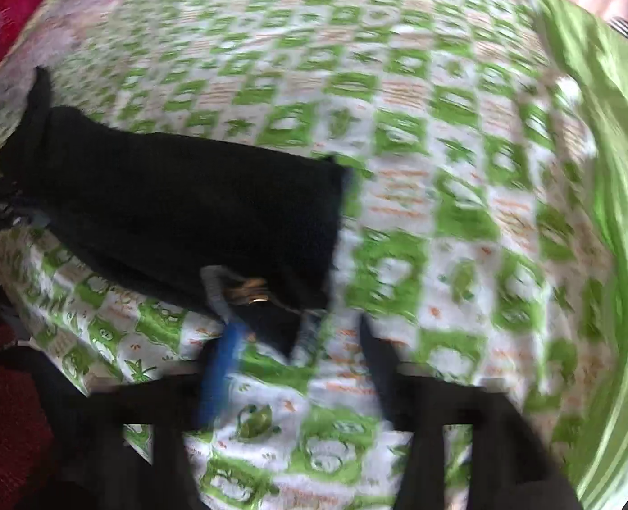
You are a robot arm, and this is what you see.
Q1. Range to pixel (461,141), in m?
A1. 0.138 meters.

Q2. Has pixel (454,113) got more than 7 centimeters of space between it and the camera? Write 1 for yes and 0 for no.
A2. 1

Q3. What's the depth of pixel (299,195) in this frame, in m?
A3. 0.135 meters.

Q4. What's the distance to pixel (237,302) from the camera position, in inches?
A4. 4.8 inches.

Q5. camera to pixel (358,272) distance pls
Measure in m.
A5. 0.124 meters.

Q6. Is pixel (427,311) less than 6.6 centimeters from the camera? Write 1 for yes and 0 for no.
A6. 0

